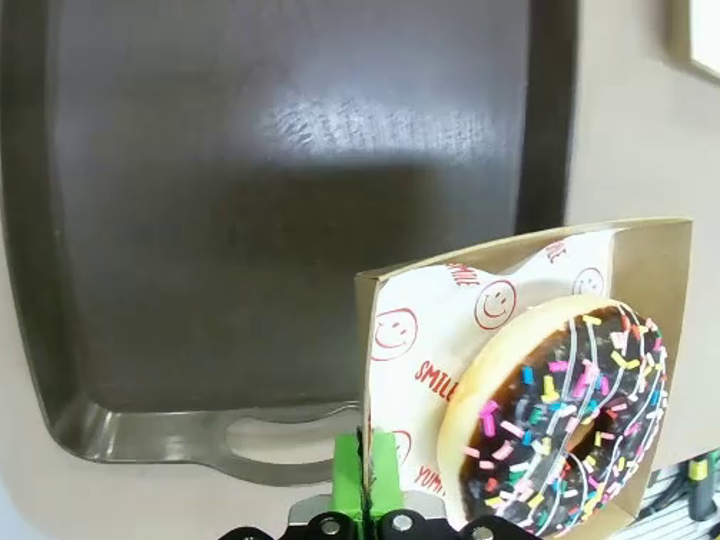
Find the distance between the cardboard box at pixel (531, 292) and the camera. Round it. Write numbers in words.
Seventeen centimetres

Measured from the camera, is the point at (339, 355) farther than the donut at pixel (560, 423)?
Yes

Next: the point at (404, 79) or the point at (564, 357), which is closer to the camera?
The point at (564, 357)

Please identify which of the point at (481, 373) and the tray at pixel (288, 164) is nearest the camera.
The point at (481, 373)

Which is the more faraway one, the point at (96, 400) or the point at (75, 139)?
The point at (96, 400)

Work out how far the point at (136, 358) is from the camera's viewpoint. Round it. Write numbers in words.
Twenty-seven centimetres

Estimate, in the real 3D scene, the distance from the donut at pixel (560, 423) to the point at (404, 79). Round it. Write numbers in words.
Eighteen centimetres

